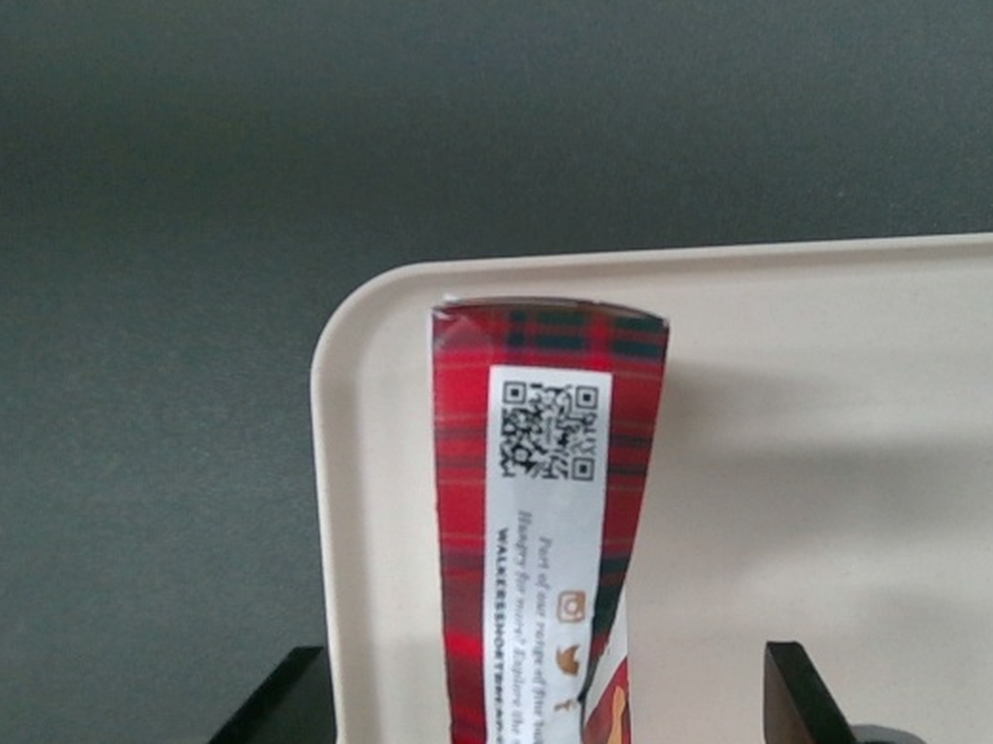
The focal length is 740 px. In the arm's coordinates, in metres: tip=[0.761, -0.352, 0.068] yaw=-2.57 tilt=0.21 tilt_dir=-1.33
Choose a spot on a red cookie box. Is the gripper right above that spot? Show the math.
Red cookie box: pixel (546, 615)
Going straight down, the gripper lands at: (543, 649)
Error right in the picture ≈ 0.000 m
Error up in the picture ≈ 0.021 m
Picture right, in the arm's axes = (cos(yaw), sin(yaw)) = (cos(-2.57), sin(-2.57)) = (-0.841, -0.541)
Picture up, in the arm's axes = (-sin(yaw), cos(yaw)) = (0.541, -0.841)
Move = error right × picture right + error up × picture up = 0.000 × (-0.841, -0.541) + 0.021 × (0.541, -0.841) = (0.011, -0.018) m
New position = tip + move = (0.761, -0.352) + (0.011, -0.018) = (0.772, -0.370) m
Distance to move = √(0.011² + (-0.018)²) = 0.021 m
Lined up (within 0.02 m)? 0.021 ≥ 0.02, so no
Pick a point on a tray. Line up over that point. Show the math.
Tray: pixel (938, 481)
Going straight down, the gripper lands at: (543, 649)
Error right in the picture ≈ 0.122 m
Error up in the picture ≈ 0.031 m
Picture right, in the arm's axes = (cos(yaw), sin(yaw)) = (cos(-2.57), sin(-2.57)) = (-0.841, -0.541)
Picture up, in the arm's axes = (-sin(yaw), cos(yaw)) = (0.541, -0.841)
Move = error right × picture right + error up × picture up = 0.122 × (-0.841, -0.541) + 0.031 × (0.541, -0.841) = (-0.086, -0.092) m
New position = tip + move = (0.761, -0.352) + (-0.086, -0.092) = (0.675, -0.444) m
Distance to move = √((-0.086)² + (-0.092)²) = 0.126 m
Lined up before moving (within 0.02 m)? 0.126 ≥ 0.02, so no
